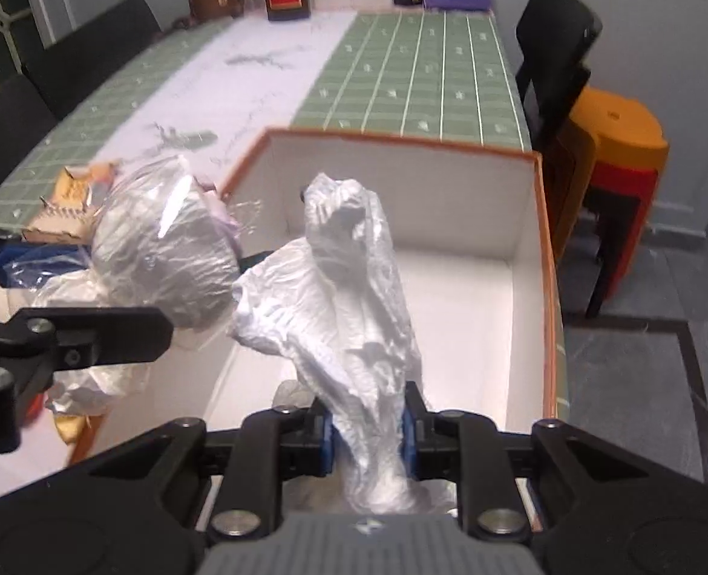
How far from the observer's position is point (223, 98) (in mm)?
634

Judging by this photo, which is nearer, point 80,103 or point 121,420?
point 121,420

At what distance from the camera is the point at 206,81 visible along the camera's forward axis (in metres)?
0.686

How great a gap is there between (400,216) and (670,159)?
1.222 m

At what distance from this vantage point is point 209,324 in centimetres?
15.2

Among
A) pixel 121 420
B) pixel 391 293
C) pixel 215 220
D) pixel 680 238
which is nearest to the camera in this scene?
pixel 391 293

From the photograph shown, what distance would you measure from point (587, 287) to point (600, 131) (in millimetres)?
581

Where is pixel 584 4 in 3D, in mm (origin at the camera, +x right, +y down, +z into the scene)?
(377, -472, 571)

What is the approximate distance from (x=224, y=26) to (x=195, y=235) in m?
0.996

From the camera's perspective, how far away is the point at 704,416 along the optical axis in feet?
3.125

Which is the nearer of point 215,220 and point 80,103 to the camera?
point 215,220

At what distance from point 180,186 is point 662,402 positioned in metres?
1.294

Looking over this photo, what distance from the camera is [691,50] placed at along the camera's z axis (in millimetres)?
825

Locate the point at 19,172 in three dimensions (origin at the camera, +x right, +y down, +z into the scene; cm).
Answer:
(-55.7, -18.7, 58.2)

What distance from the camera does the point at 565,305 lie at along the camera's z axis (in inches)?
48.45

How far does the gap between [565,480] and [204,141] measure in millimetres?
586

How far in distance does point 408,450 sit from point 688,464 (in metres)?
1.244

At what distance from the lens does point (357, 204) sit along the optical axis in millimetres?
116

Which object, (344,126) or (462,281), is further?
(344,126)

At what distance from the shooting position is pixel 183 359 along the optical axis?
0.889ft

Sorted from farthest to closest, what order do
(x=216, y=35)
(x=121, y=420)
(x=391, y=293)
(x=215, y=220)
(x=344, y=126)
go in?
(x=216, y=35)
(x=344, y=126)
(x=121, y=420)
(x=215, y=220)
(x=391, y=293)

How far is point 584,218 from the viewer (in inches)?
51.47

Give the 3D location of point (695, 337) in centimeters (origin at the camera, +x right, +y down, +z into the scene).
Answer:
(105.8, 15.8, 110.8)
